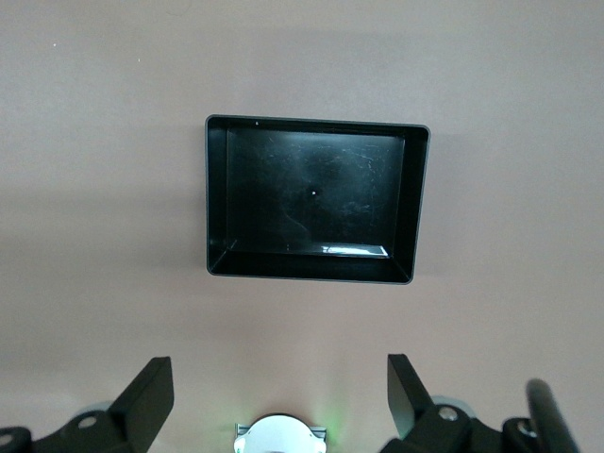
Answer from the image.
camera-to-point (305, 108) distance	24 inches
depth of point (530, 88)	23 inches
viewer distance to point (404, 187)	24 inches
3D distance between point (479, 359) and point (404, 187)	15 inches
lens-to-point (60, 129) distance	24 inches
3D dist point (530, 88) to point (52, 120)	31 inches
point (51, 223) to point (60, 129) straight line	7 inches
